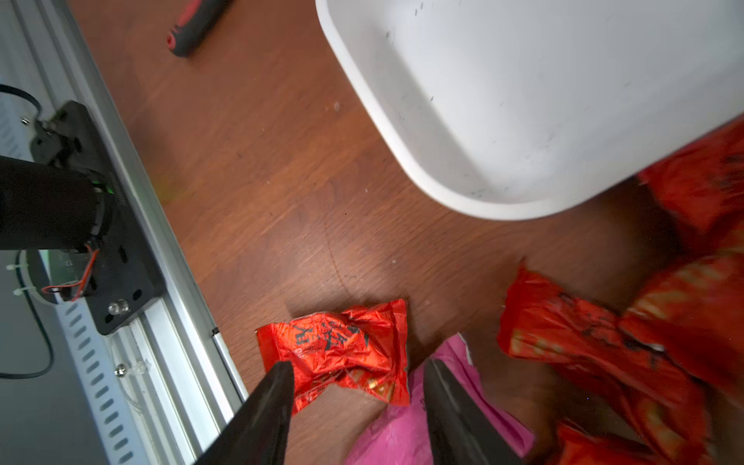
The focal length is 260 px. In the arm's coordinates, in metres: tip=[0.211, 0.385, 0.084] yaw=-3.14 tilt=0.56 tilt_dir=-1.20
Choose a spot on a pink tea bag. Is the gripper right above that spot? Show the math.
Pink tea bag: pixel (402, 434)
Going straight down, the gripper lands at: (384, 326)
Gap right in the image ≈ 0.011 m
Gap up in the image ≈ -0.047 m
Image right, in the arm's axes = (cos(yaw), sin(yaw)) = (cos(-3.14), sin(-3.14)) = (-1.000, -0.002)
Image up, in the arm's axes = (-sin(yaw), cos(yaw)) = (0.002, -1.000)
Move = gap right × image right + gap up × image up = 0.011 × (-1.000, -0.002) + (-0.047) × (0.002, -1.000) = (-0.011, 0.047) m
Target = tip + move = (0.211, 0.385) + (-0.011, 0.047) = (0.200, 0.432) m
Distance to move = √((-0.011)² + 0.047²) = 0.048 m
Lined up (within 0.02 m)? 0.048 ≥ 0.02, so no
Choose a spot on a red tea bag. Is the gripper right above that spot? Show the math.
Red tea bag: pixel (341, 345)
Going straight down, the gripper lands at: (384, 326)
Gap right in the image ≈ -0.024 m
Gap up in the image ≈ -0.009 m
Image right, in the arm's axes = (cos(yaw), sin(yaw)) = (cos(-3.14), sin(-3.14)) = (-1.000, -0.002)
Image up, in the arm's axes = (-sin(yaw), cos(yaw)) = (0.002, -1.000)
Move = gap right × image right + gap up × image up = -0.024 × (-1.000, -0.002) + (-0.009) × (0.002, -1.000) = (0.024, 0.009) m
Target = tip + move = (0.211, 0.385) + (0.024, 0.009) = (0.235, 0.394) m
Distance to move = √(0.024² + 0.009²) = 0.026 m
Lined up (within 0.02 m)? 0.026 ≥ 0.02, so no
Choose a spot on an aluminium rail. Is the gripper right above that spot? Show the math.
Aluminium rail: pixel (169, 281)
Going straight down, the gripper lands at: (384, 326)
Gap right in the image ≈ -0.179 m
Gap up in the image ≈ 0.016 m
Image right, in the arm's axes = (cos(yaw), sin(yaw)) = (cos(-3.14), sin(-3.14)) = (-1.000, -0.002)
Image up, in the arm's axes = (-sin(yaw), cos(yaw)) = (0.002, -1.000)
Move = gap right × image right + gap up × image up = -0.179 × (-1.000, -0.002) + 0.016 × (0.002, -1.000) = (0.179, -0.016) m
Target = tip + move = (0.211, 0.385) + (0.179, -0.016) = (0.390, 0.369) m
Distance to move = √(0.179² + (-0.016)²) = 0.180 m
Lined up (within 0.02 m)? 0.180 ≥ 0.02, so no
